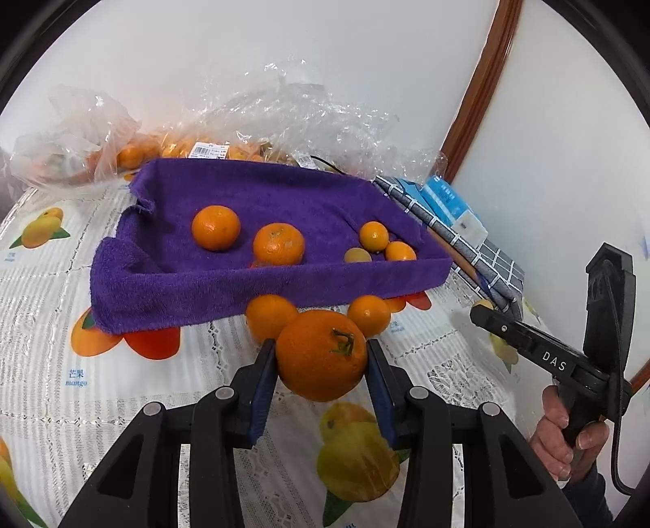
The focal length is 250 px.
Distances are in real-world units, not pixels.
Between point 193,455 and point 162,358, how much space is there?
0.307 feet

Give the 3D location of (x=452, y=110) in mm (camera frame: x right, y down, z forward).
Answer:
(389, -505, 531)

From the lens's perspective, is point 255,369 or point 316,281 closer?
point 255,369

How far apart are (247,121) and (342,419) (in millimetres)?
438

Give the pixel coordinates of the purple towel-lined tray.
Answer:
[264, 284]

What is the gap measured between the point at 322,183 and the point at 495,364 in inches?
13.09

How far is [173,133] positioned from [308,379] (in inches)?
16.12

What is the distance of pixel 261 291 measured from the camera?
15.4cm

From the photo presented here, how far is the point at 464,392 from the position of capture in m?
0.175

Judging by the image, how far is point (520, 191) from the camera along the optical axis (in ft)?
1.590

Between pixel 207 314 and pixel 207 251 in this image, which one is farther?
pixel 207 251

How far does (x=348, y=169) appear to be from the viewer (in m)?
0.422

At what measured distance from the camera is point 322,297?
186mm

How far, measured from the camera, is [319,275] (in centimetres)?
17.1

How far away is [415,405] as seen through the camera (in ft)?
0.229

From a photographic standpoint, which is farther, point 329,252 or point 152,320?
point 329,252

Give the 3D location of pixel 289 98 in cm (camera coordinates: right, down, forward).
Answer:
(-5.8, -33.7, 36.7)

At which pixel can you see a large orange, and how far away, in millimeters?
(321, 366), 99 millimeters

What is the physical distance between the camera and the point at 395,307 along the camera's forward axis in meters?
0.230
